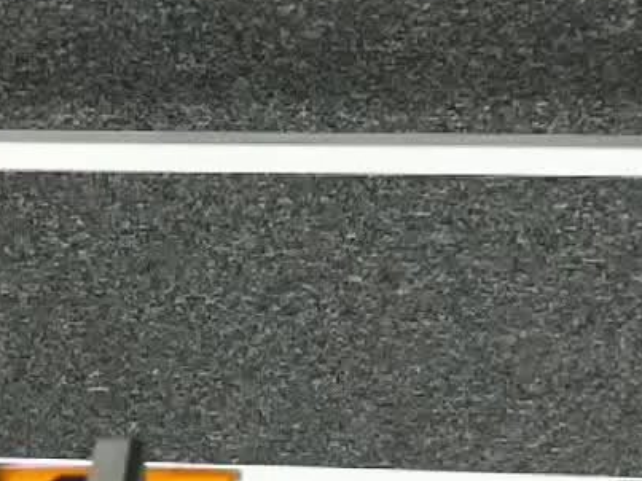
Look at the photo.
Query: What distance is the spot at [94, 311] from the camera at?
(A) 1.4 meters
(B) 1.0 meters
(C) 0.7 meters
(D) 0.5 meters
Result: A
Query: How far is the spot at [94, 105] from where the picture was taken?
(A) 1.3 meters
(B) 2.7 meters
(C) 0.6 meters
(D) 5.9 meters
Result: A
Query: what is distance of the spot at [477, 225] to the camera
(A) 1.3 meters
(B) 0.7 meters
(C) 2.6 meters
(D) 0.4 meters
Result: A
